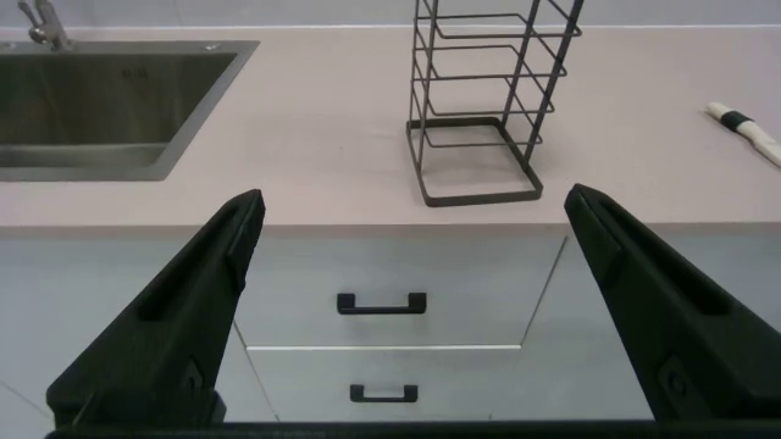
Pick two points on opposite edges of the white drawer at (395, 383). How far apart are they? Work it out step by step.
Physical size: about 36.4 cm
Endpoints: (264, 385), (507, 383)
Apparent size = sqrt((507 - 264)^2 + (385 - 383)^2) = 243 px
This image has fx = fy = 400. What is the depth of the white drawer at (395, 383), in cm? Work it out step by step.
Distance from the camera = focal length * physical size / apparent size = 400 * 36.4 / 243 = 59.9 cm
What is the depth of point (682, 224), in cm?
36.8
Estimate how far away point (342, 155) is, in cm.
44.7
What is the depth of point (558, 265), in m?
0.423
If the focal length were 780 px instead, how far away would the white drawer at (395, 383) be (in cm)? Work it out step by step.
Distance from the camera = focal length * physical size / apparent size = 780 * 36.4 / 243 = 116.8 cm
